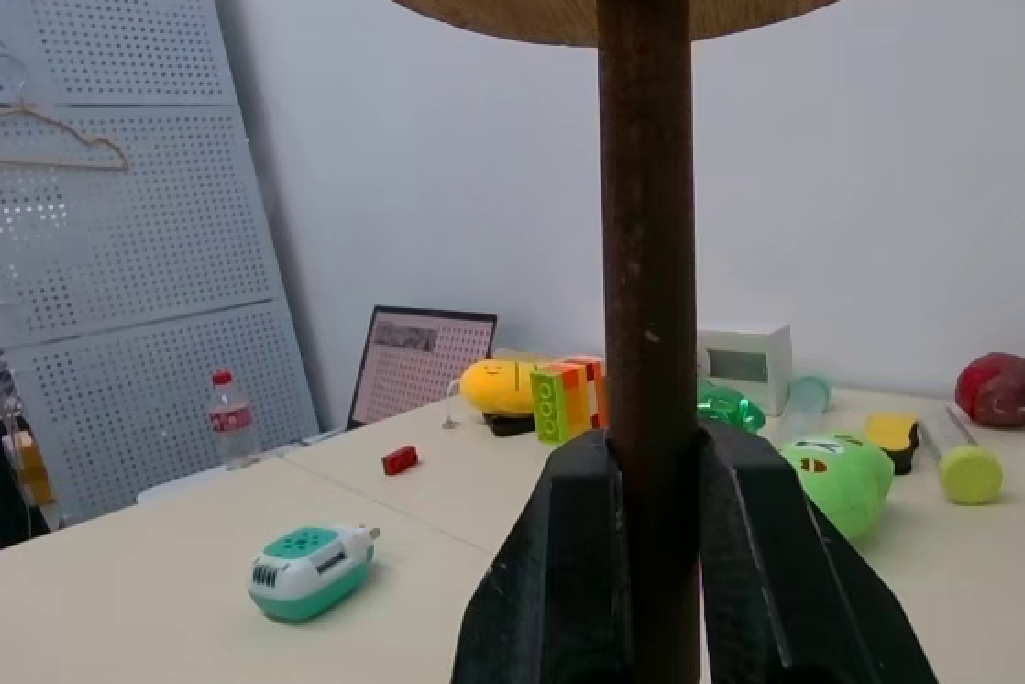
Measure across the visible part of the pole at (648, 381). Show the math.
True size: about 1.0 cm
Edges: (609, 382), (694, 380)
Apparent size = sqrt((694 - 609)^2 + (382 - 380)^2) = 85 px
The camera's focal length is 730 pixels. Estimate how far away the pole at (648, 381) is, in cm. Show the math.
Distance = focal length * true size / apparent size = 730 * 1.0 / 85 = 8.6 cm
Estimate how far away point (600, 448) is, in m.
0.089
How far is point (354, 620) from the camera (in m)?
0.397
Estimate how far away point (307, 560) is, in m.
0.406
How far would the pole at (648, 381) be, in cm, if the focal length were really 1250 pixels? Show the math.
Distance = focal length * true size / apparent size = 1250 * 1.0 / 85 = 14.7 cm
